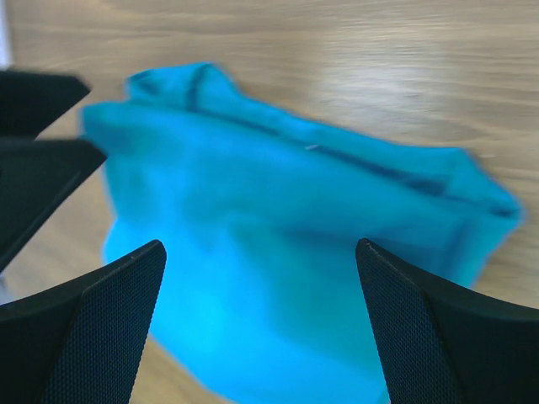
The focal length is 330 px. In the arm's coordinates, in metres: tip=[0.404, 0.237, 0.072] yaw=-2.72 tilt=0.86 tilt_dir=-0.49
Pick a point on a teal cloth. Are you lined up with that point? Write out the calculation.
Teal cloth: at (258, 197)
Where the gripper would land, going straight down: (301, 226)
Gap right in the picture ≈ -0.028 m
Gap up in the picture ≈ 0.014 m
Picture right, in the arm's axes = (cos(yaw), sin(yaw)) = (cos(-2.72), sin(-2.72)) = (-0.912, -0.409)
Picture up, in the arm's axes = (-sin(yaw), cos(yaw)) = (0.409, -0.912)
Move = gap right · picture right + gap up · picture up = -0.028 · (-0.912, -0.409) + 0.014 · (0.409, -0.912) = (0.031, -0.001) m
Target = tip + move = (0.404, 0.237) + (0.031, -0.001) = (0.435, 0.236) m
Distance to move = √(0.031² + (-0.001)²) = 0.031 m
Lined up (within 0.02 m)? 0.031 ≥ 0.02, so no
